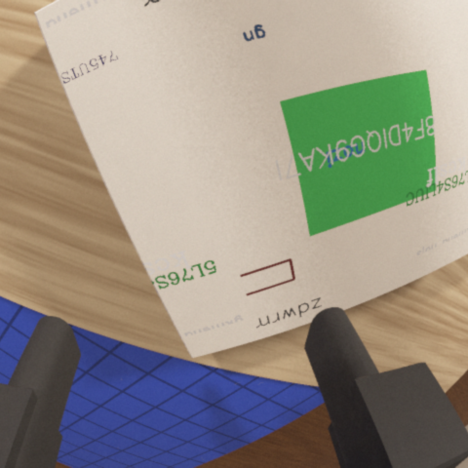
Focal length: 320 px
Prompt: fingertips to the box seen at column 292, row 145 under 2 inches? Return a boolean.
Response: False

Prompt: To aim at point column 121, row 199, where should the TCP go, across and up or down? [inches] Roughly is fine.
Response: 1 inch to the left, 1 inch up

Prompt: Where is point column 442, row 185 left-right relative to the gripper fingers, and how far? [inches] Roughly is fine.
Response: 5 inches to the right

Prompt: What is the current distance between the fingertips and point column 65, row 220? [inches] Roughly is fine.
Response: 4 inches

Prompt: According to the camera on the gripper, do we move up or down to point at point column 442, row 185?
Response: Up

